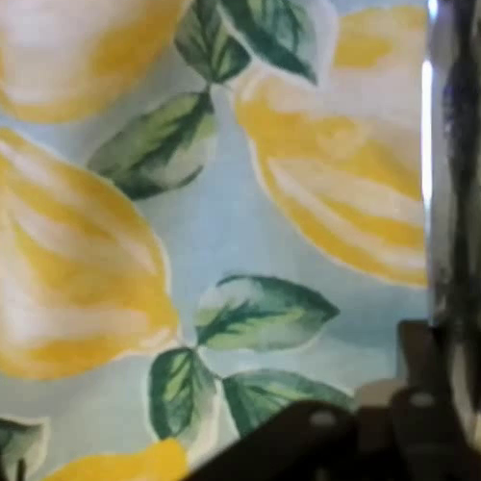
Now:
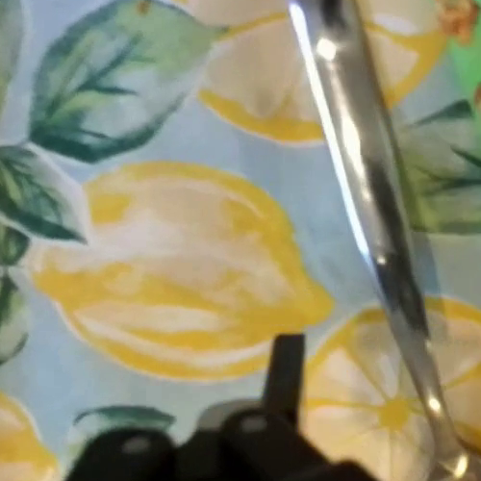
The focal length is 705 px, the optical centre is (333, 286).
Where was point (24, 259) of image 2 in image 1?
[235, 80]
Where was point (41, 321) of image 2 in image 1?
[226, 158]
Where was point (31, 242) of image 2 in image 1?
[250, 63]
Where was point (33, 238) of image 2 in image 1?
[255, 59]
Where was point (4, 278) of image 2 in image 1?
[203, 95]
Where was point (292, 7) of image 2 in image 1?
out of view
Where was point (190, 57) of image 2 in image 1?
out of view
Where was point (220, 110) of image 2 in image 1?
out of view
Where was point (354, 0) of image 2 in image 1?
out of view
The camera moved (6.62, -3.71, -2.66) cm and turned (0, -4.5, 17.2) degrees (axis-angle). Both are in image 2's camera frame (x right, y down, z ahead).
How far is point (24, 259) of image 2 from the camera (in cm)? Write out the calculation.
Same point in image 1: (235, 80)
Lens distortion: small
With the camera's turn undone = (235, 80) rotated by (0, 4.5, -17.2) degrees = (234, 112)
Shift in x = 234 - 24 = 210 px
Pixels from centre = 234 - 333 = -99 px
Depth = (focal length * move right - pixels from centre * move ahead) / shift = (705 * 6.62 - (-99) * (-2.66)) / 210 = (4667.1 - 263.34) / 210 = 4403.76 / 210 = 21.0 cm
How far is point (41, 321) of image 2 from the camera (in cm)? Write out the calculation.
Same point in image 1: (226, 158)
Lens distortion: small
With the camera's turn undone = (226, 158) rotated by (0, 4.5, -17.2) degrees = (249, 188)
Shift in x = 249 - 41 = 208 px
Pixels from centre = 249 - 333 = -84 px
Depth = (focal length * move right - pixels from centre * move ahead) / shift = (705 * 6.62 - (-84) * (-2.66)) / 208 = (4667.1 - 223.44) / 208 = 4443.66 / 208 = 21.4 cm
